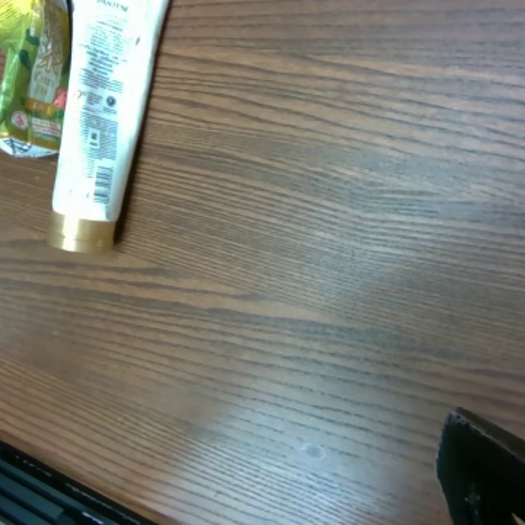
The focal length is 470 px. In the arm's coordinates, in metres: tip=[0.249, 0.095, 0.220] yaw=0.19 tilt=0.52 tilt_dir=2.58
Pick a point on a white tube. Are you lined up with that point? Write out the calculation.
White tube: pixel (115, 24)
Where the gripper would land: (345, 288)
Error right in the image ~ -0.153 m
Error up in the image ~ 0.177 m
Image right, in the arm's axes = (cos(yaw), sin(yaw)) = (cos(0.19), sin(0.19)) = (0.982, 0.189)
Image up, in the arm's axes = (-sin(yaw), cos(yaw)) = (-0.189, 0.982)
Move = error right * image right + error up * image up = -0.153 * (0.982, 0.189) + 0.177 * (-0.189, 0.982) = (-0.184, 0.145) m
Goal = tip + move = (0.249, 0.095) + (-0.184, 0.145) = (0.065, 0.240) m
Length of the move = sqrt((-0.184)**2 + 0.145**2) = 0.234 m
Lined up (within 0.02 m)? 0.234 >= 0.02, so no
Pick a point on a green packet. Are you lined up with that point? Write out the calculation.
Green packet: pixel (28, 102)
Where the gripper would land: (345, 288)
Error right in the image ~ -0.230 m
Error up in the image ~ 0.131 m
Image right, in the arm's axes = (cos(yaw), sin(yaw)) = (cos(0.19), sin(0.19)) = (0.982, 0.189)
Image up, in the arm's axes = (-sin(yaw), cos(yaw)) = (-0.189, 0.982)
Move = error right * image right + error up * image up = -0.230 * (0.982, 0.189) + 0.131 * (-0.189, 0.982) = (-0.251, 0.085) m
Goal = tip + move = (0.249, 0.095) + (-0.251, 0.085) = (-0.002, 0.180) m
Length of the move = sqrt((-0.251)**2 + 0.085**2) = 0.265 m
Lined up (within 0.02 m)? 0.265 >= 0.02, so no
